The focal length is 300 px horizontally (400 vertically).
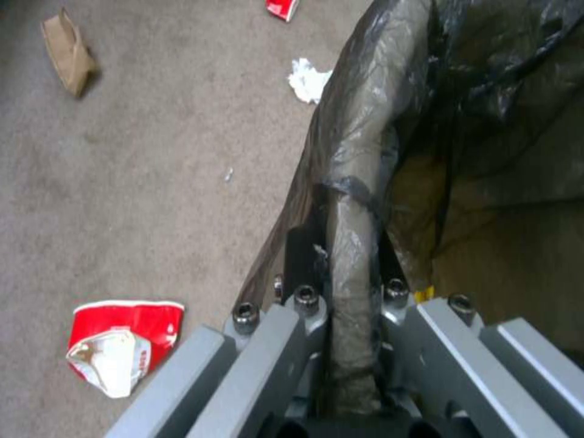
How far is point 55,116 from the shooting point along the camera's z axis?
0.63 metres

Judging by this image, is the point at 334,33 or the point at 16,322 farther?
the point at 334,33

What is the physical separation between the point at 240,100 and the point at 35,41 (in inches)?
20.36

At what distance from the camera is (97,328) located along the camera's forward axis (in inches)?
17.17

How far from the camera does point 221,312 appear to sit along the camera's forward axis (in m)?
0.49

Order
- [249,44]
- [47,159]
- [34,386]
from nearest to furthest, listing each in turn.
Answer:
[34,386], [47,159], [249,44]

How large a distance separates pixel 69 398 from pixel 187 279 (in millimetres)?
202

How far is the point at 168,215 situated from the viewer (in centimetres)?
56.6

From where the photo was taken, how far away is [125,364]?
0.41m

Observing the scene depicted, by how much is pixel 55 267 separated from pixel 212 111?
1.208 feet

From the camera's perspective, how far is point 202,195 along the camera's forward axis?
572 millimetres

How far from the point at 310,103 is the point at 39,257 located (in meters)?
0.56

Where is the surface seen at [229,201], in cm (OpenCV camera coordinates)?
(-11.6, -3.0, 56.6)

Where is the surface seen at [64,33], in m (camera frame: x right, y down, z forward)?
(-0.509, -0.322, 0.668)

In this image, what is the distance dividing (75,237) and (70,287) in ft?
0.25

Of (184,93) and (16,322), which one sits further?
(184,93)

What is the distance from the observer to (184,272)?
524 millimetres

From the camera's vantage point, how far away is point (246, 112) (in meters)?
0.66

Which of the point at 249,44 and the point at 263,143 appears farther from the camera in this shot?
the point at 249,44

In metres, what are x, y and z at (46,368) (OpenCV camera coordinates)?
(-0.360, 0.161, 0.438)

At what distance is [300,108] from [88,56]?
1.565 feet

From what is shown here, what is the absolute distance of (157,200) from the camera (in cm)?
57.1

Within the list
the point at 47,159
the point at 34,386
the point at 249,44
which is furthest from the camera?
the point at 249,44
